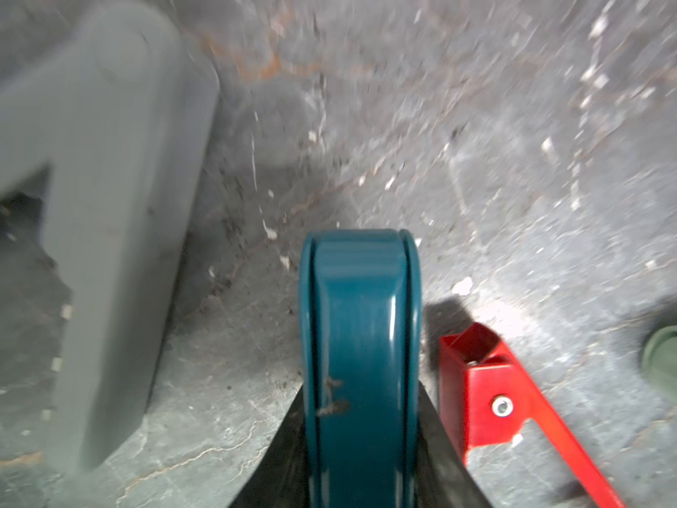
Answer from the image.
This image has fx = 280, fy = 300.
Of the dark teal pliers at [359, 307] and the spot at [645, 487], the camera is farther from the spot at [645, 487].
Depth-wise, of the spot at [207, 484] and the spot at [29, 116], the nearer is the spot at [29, 116].
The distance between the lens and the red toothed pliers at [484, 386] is 9.5 cm.
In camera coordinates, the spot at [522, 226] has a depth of 11.4 cm.
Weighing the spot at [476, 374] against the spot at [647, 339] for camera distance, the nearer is the spot at [476, 374].
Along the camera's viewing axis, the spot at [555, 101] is 10.7 cm out.
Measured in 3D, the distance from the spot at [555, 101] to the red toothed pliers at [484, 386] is 10.9 cm.
